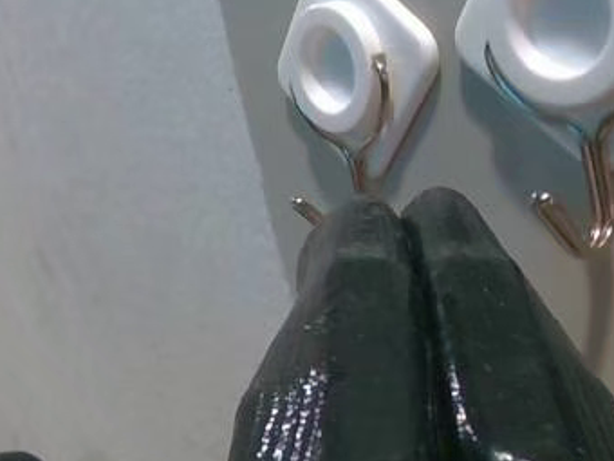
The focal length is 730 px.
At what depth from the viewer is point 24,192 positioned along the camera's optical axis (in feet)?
1.41

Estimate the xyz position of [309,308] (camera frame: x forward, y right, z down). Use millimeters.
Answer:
(71, 0, 7)

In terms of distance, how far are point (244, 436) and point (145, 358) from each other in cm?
29.3

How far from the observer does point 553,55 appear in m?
0.12

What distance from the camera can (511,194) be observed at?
0.465 feet

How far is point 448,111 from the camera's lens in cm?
15.1

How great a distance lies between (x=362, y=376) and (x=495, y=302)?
0.02 meters

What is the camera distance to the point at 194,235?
26.9 centimetres

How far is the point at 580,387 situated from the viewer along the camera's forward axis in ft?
0.21

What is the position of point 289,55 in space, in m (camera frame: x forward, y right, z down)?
(0.182, -0.004, -0.044)

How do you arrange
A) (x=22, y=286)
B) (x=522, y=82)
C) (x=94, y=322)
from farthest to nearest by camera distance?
(x=22, y=286) > (x=94, y=322) > (x=522, y=82)

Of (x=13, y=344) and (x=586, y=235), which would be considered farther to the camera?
(x=13, y=344)

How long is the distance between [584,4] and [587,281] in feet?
0.17

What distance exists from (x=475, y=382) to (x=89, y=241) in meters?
0.33

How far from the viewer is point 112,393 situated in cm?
39.7

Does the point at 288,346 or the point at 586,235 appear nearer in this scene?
the point at 288,346

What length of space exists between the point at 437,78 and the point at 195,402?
203 mm

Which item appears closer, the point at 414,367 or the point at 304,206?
the point at 414,367

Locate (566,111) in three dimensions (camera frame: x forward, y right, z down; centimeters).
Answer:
(12.2, 4.5, -2.1)

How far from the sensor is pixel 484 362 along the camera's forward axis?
0.06 metres

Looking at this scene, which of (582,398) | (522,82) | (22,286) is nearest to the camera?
(582,398)

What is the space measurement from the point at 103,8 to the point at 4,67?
0.14 meters

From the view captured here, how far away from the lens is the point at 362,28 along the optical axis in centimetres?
15.5
